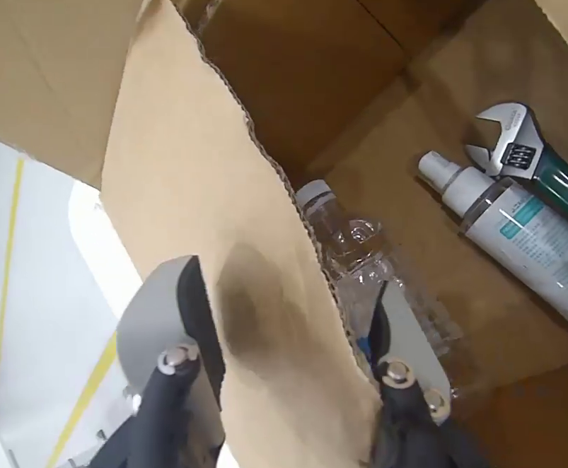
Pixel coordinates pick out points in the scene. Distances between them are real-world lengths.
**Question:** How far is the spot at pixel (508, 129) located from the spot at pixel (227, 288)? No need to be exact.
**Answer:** Estimated: 19 cm.

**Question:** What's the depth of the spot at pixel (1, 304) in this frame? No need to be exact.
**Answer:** Around 305 cm.

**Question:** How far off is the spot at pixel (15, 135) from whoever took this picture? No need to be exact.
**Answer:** Its depth is about 17 cm.

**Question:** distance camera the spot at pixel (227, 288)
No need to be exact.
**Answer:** That's 13 cm.

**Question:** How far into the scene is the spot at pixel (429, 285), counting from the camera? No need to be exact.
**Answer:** Roughly 24 cm from the viewpoint.

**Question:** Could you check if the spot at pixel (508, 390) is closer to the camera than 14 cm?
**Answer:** Nope.

